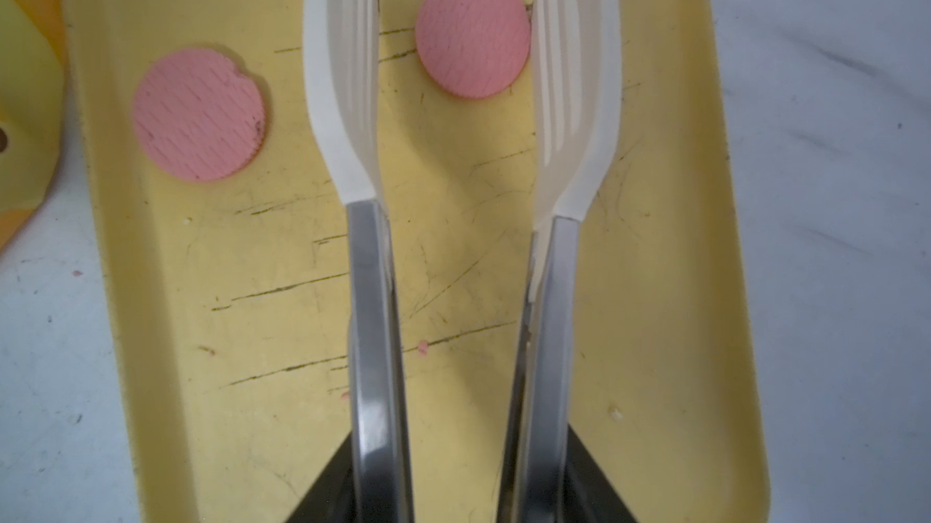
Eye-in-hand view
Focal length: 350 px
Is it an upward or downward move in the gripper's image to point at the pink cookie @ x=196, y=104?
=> up
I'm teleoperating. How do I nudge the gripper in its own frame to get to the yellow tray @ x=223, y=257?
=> 8.4 cm left / 2.6 cm up / 4.2 cm forward
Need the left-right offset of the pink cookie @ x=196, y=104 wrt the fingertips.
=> 9.0 cm left
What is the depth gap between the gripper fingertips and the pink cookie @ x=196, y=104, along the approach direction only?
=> 6.0 cm
